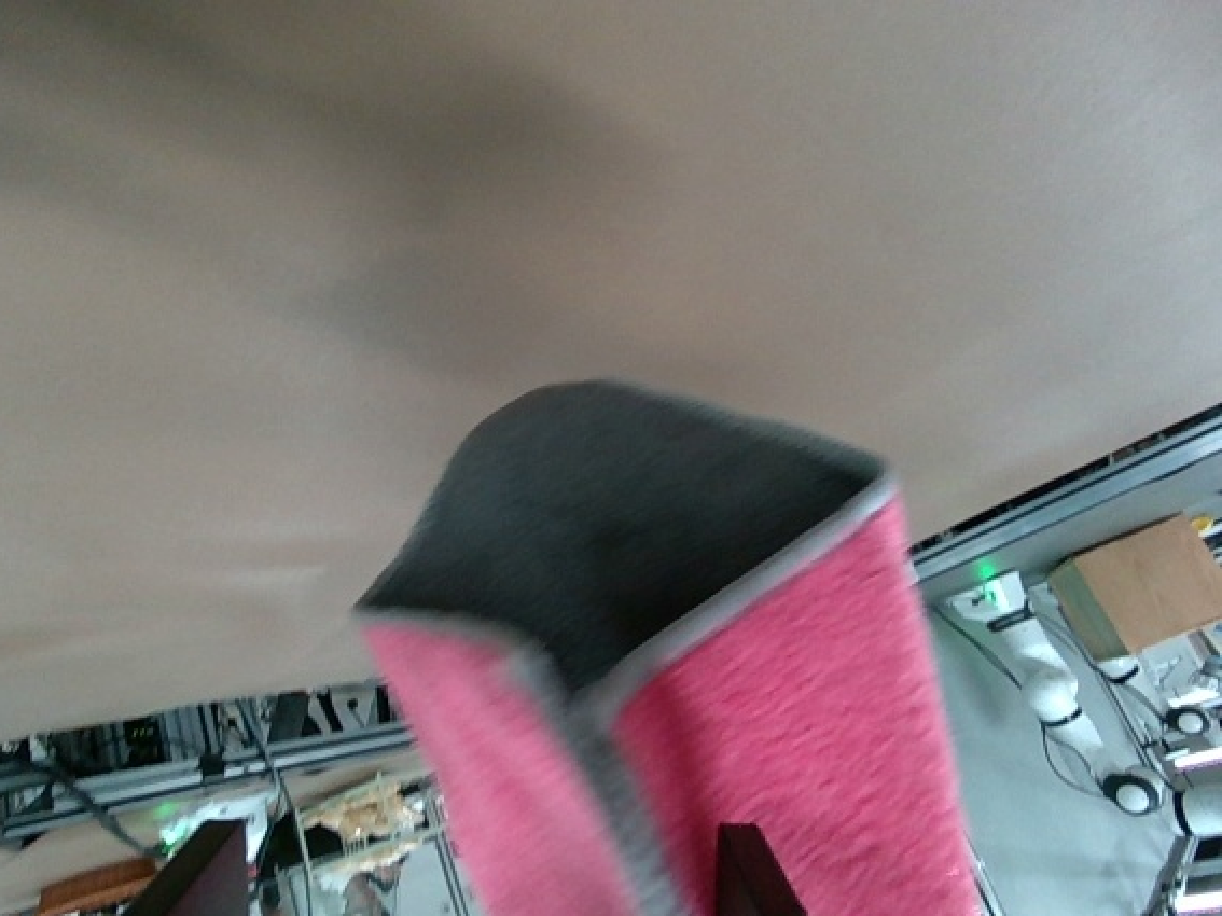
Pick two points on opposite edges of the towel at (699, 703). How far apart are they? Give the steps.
Real size ~ 10.9 cm
Edges: (425, 758), (932, 657)
Size in pixels = sqrt((932 - 425)**2 + (758 - 657)**2) = 517 px
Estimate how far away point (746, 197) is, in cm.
34.8
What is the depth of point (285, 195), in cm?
27.3
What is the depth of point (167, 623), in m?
0.597
